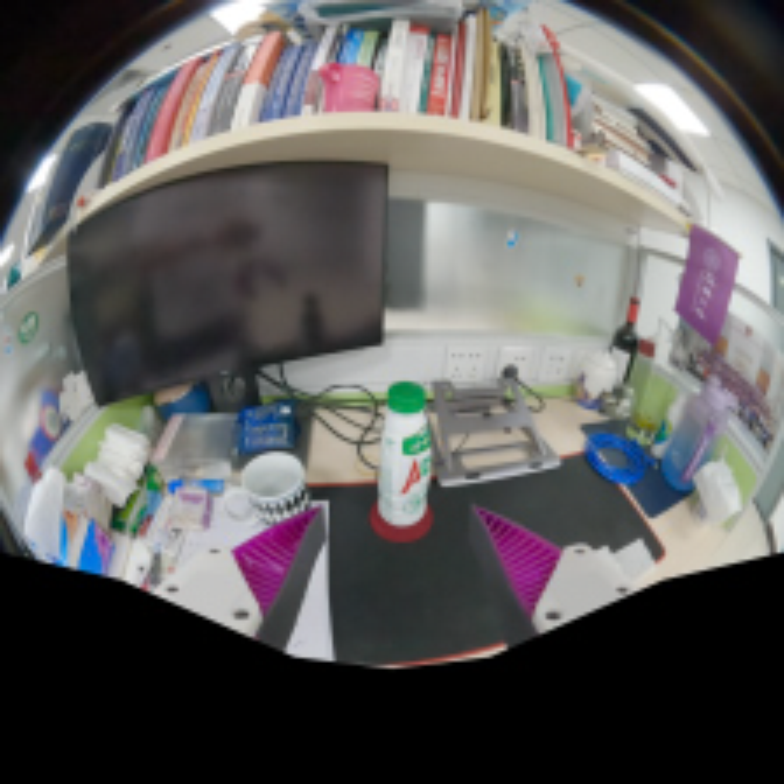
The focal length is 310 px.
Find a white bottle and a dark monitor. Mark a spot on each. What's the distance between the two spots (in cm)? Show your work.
White bottle: at (407, 463), depth ≈ 32.9 cm
Dark monitor: at (236, 271), depth ≈ 37.9 cm
Offset in the image plane ≈ 35.3 cm
Depth offset = 37.9 − 32.9 = 5.0 cm
Distance = √(offset in the image plane² + depth offset²) = √(35.3² + 5.0²) = 35.7 cm
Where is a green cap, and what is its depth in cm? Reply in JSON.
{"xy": [404, 397], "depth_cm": 31.4}
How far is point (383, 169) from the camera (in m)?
0.39
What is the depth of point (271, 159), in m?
0.30
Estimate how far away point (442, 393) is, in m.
0.57
